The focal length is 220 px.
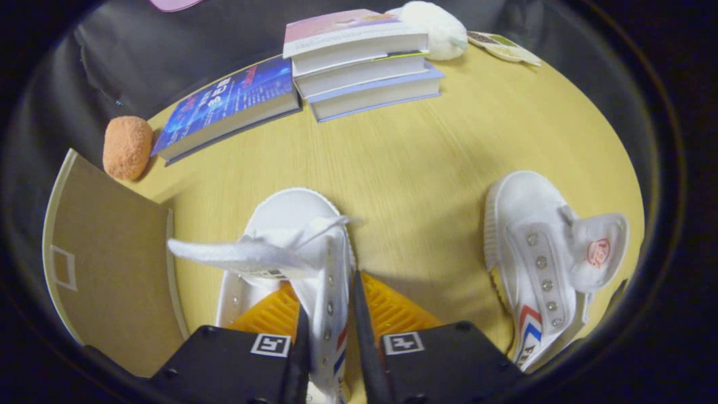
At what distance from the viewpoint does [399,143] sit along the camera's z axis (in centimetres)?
21.3

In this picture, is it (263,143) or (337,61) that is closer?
(337,61)

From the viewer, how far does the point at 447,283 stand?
0.150 metres

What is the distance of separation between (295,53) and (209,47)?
20.33 inches

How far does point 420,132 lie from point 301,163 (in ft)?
0.422

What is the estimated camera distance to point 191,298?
161 mm

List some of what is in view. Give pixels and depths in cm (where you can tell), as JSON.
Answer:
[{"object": "blue book", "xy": [229, 107], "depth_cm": 23.8}, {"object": "white canvas shoe", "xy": [293, 226]}, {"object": "orange fuzzy ball", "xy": [127, 146]}, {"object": "storage box", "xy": [107, 266]}, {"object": "small packet", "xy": [504, 47]}, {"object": "wooden table", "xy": [426, 165], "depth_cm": 19.8}]

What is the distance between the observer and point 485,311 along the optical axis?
0.134 m

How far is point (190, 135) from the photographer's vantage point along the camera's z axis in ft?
0.765

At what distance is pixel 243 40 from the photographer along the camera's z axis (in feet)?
1.294

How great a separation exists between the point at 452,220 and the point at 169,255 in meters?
0.298

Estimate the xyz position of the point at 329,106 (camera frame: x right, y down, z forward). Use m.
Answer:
(-0.032, -0.124, 0.228)

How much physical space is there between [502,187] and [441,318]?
12.0 centimetres

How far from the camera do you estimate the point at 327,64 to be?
188 mm

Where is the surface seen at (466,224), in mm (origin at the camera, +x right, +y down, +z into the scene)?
(90, 22, 169)

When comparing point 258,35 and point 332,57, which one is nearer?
point 332,57

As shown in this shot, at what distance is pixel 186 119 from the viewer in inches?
10.03

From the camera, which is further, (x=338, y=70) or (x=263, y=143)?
(x=263, y=143)
